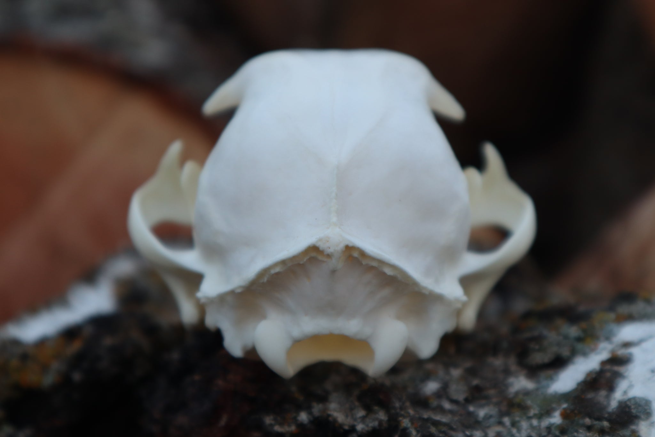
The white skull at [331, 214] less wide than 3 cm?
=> No
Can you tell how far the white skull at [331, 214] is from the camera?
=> Approx. 139 mm
